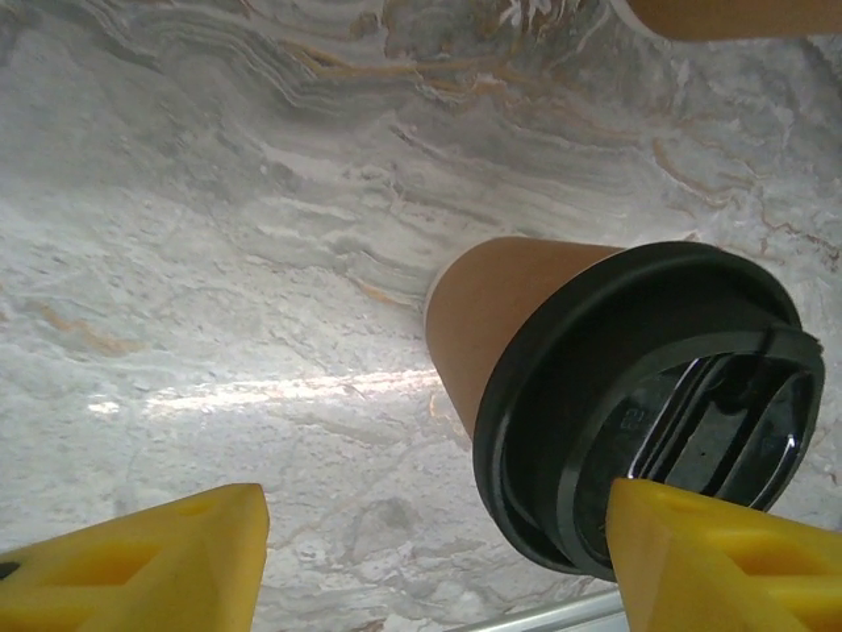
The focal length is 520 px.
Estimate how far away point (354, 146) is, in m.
0.176
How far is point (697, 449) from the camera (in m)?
0.115
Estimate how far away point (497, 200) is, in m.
0.198
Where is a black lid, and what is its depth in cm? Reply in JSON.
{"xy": [671, 369], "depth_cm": 10.5}
